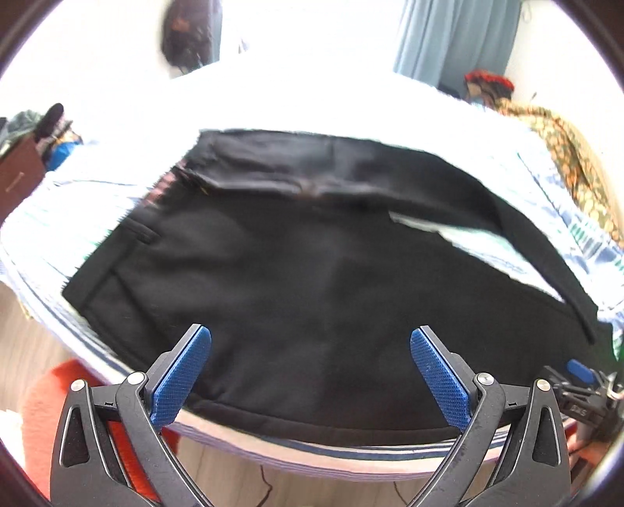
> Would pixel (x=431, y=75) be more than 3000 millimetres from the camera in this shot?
Nope.
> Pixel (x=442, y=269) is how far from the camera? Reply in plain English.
From the viewpoint of this photo, pixel (x=442, y=269) is 222 millimetres away.
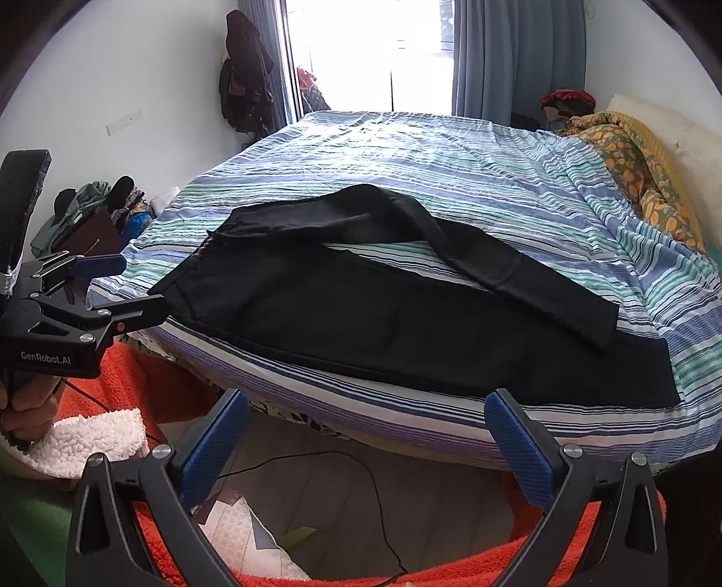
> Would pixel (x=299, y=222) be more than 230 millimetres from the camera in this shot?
Yep.
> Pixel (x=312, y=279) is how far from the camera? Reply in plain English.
From the viewpoint of this photo, pixel (x=312, y=279) is 423 millimetres away.
